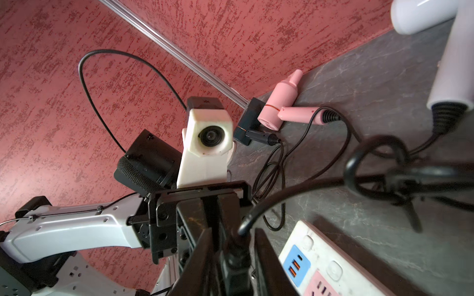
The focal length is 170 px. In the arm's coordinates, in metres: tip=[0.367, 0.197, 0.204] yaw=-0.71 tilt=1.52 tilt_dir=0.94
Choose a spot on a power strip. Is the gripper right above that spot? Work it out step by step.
Power strip: pixel (323, 272)
Where the gripper would land: below the image
Error right in the image: about -0.041 m
Error up in the image: about 0.039 m
Image right, in the arm's axes = (cos(yaw), sin(yaw)) = (cos(-0.71), sin(-0.71)) = (0.758, -0.652)
Image up, in the arm's axes = (-sin(yaw), cos(yaw)) = (0.652, 0.758)
Move = error right * image right + error up * image up = -0.041 * (0.758, -0.652) + 0.039 * (0.652, 0.758) = (-0.006, 0.056) m
New position = tip + move = (0.367, 0.197) + (-0.006, 0.056) = (0.361, 0.253) m
Distance to move = sqrt((-0.006)^2 + 0.056^2) = 0.056 m
Lined up (within 0.02 m)? 0.056 >= 0.02, so no
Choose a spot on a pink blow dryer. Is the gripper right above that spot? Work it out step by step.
Pink blow dryer: pixel (277, 112)
Where the gripper would land: below the image
Error right in the image: about 0.010 m
Error up in the image: about 0.359 m
Image right, in the arm's axes = (cos(yaw), sin(yaw)) = (cos(-0.71), sin(-0.71)) = (0.758, -0.652)
Image up, in the arm's axes = (-sin(yaw), cos(yaw)) = (0.652, 0.758)
Move = error right * image right + error up * image up = 0.010 * (0.758, -0.652) + 0.359 * (0.652, 0.758) = (0.242, 0.266) m
New position = tip + move = (0.367, 0.197) + (0.242, 0.266) = (0.609, 0.463) m
Distance to move = sqrt(0.242^2 + 0.266^2) = 0.360 m
Lined up (within 0.02 m)? 0.360 >= 0.02, so no
